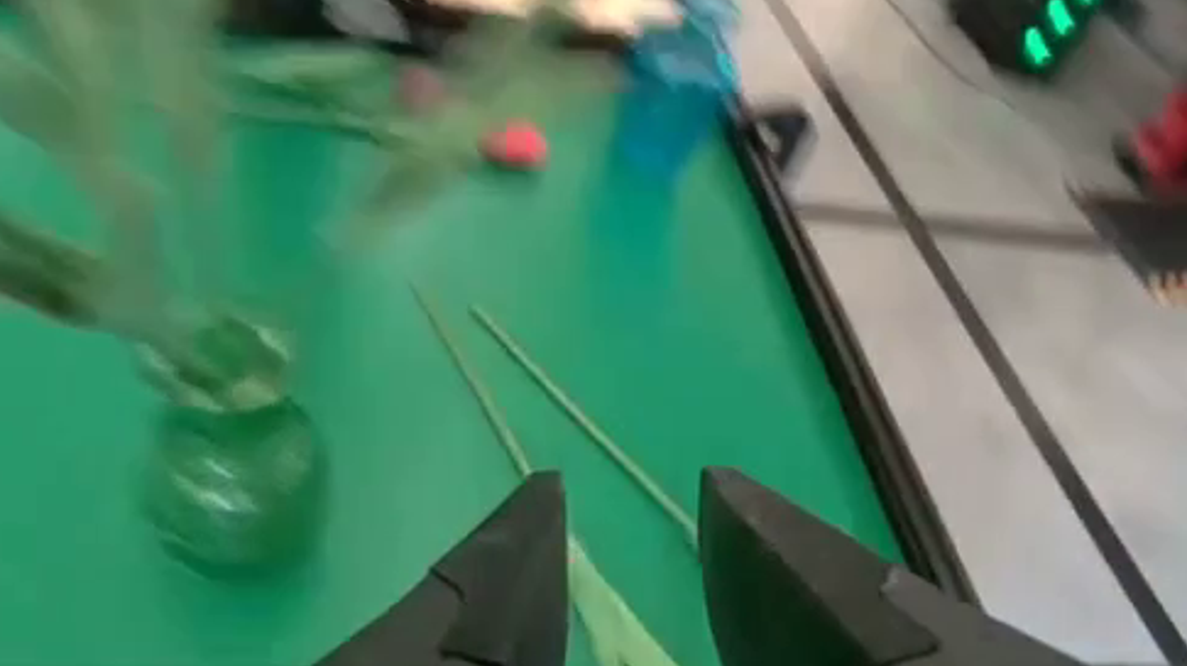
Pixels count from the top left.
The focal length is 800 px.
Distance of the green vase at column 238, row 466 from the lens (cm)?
29.5 cm.
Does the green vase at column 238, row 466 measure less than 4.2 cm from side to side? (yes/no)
no
